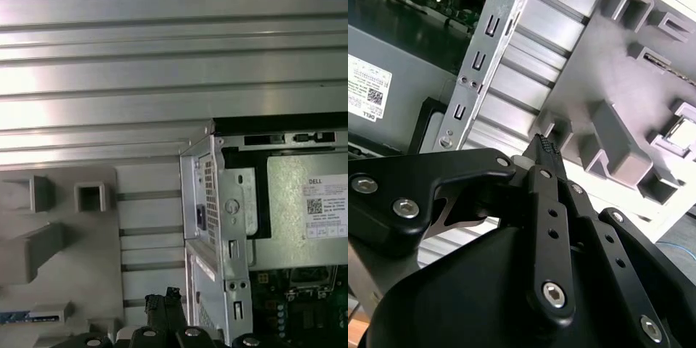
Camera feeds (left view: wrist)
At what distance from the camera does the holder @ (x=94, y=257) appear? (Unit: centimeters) It's about 36.6 cm away.
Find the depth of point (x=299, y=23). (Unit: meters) Around 0.412 m.
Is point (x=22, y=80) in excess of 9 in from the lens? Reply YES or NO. YES.
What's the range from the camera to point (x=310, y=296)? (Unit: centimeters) The depth is 37.8 cm.
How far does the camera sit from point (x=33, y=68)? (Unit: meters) Estimated at 0.373 m.
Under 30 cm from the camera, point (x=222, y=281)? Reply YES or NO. YES.
